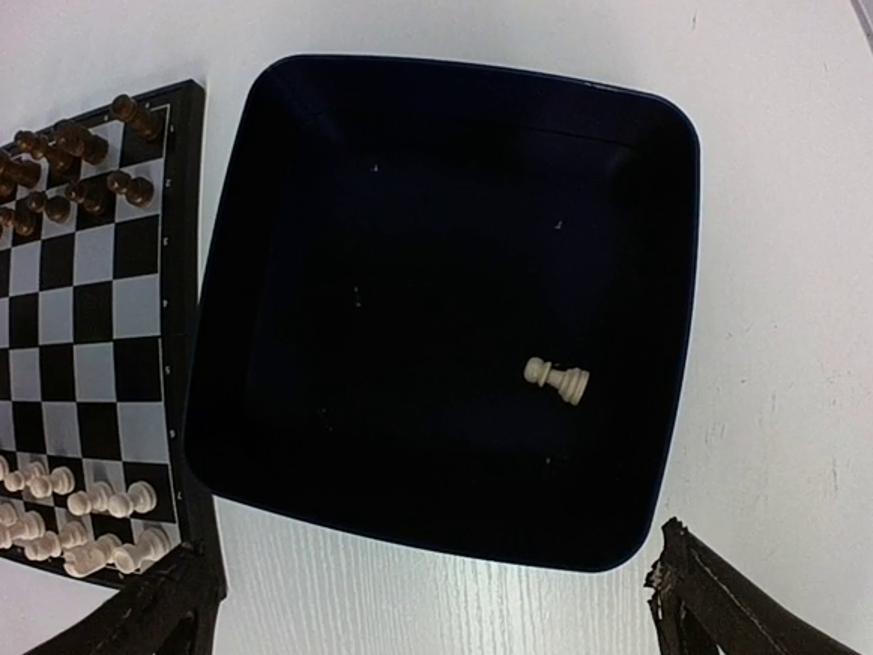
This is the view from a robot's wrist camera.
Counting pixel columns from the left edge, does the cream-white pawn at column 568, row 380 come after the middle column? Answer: yes
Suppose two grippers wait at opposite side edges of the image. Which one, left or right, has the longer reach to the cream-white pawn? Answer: left
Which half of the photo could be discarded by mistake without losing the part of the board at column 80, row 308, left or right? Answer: right
